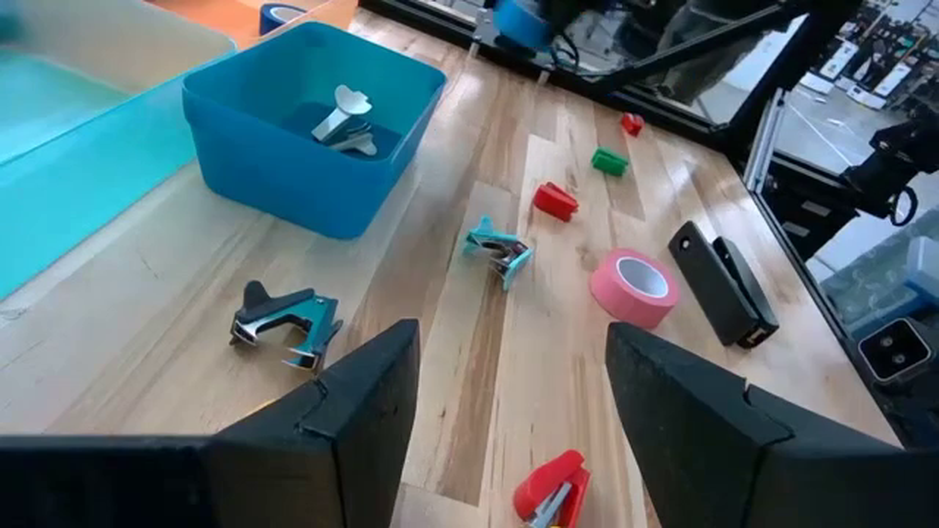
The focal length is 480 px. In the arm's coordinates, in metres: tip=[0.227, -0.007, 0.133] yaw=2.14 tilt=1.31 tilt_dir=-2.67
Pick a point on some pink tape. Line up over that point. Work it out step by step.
Pink tape: pixel (634, 288)
Going straight down, the gripper lands: below the image
Gap right in the image ≈ 0.143 m
Gap up in the image ≈ 0.191 m
Image right, in the arm's axes = (cos(yaw), sin(yaw)) = (cos(2.14), sin(2.14)) = (-0.539, 0.842)
Image up, in the arm's axes = (-sin(yaw), cos(yaw)) = (-0.842, -0.539)
Move = gap right × image right + gap up × image up = 0.143 × (-0.539, 0.842) + 0.191 × (-0.842, -0.539) = (-0.238, 0.017) m
Goal = tip + move = (0.227, -0.007) + (-0.238, 0.017) = (-0.011, 0.010) m
Length of the move = √((-0.238)² + 0.017²) = 0.239 m
Lined up already (within 0.02 m)? 0.239 ≥ 0.02, so no
